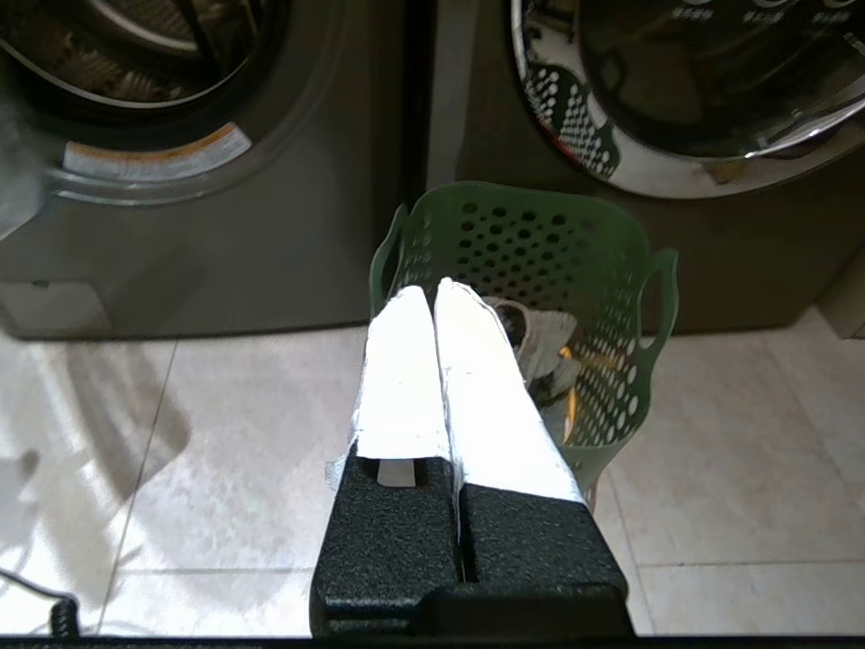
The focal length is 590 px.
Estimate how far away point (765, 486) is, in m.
0.846
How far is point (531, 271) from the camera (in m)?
0.855
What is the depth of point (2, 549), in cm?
75.9
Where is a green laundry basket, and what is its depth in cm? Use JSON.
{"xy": [547, 249], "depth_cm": 82.4}
